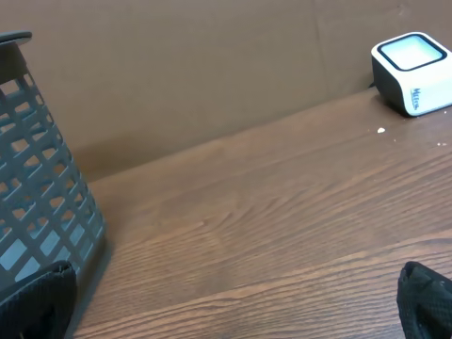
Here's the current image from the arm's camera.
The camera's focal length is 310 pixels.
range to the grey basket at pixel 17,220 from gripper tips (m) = 0.257
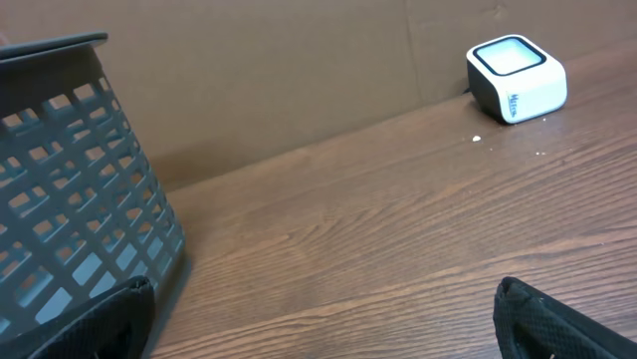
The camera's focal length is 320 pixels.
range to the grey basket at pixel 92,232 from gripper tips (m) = 0.257
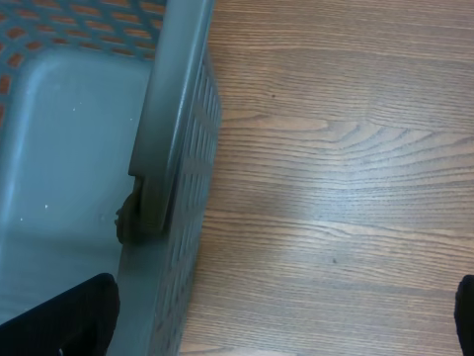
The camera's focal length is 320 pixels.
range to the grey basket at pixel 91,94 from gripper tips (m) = 0.398
